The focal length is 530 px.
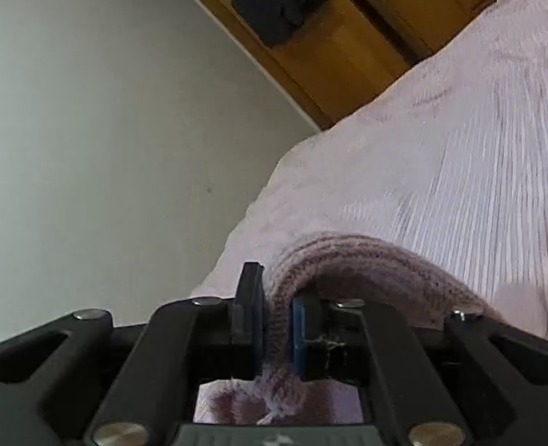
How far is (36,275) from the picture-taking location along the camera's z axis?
205.2 cm

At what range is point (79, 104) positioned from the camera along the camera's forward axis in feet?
8.38

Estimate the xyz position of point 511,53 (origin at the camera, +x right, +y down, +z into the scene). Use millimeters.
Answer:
(444, -306, 881)

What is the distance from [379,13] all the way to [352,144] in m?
2.04

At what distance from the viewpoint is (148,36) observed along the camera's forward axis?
308.5 cm

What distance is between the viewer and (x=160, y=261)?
8.091 feet

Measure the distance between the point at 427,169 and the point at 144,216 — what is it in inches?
76.02

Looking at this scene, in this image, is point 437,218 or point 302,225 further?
point 302,225

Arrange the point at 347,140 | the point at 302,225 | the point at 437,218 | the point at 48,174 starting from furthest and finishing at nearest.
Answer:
1. the point at 48,174
2. the point at 347,140
3. the point at 302,225
4. the point at 437,218

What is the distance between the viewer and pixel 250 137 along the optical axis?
323.0 centimetres

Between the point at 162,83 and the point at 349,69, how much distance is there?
120.3cm

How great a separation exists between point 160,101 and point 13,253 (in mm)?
1298

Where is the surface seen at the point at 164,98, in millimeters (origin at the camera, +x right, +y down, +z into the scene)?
(-631, -703, 2939)

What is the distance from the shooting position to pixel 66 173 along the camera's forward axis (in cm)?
234.4

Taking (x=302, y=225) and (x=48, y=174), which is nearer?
(x=302, y=225)

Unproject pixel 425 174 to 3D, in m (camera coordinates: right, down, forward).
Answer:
(0.234, -0.073, 0.793)

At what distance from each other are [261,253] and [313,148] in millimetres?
609

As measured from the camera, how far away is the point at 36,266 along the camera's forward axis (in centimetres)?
207.3

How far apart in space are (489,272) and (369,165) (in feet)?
2.08

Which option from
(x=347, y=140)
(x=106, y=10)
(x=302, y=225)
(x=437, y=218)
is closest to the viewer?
(x=437, y=218)

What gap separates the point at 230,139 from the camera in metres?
3.12

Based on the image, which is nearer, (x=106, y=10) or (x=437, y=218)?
(x=437, y=218)

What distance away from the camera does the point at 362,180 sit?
1028 mm
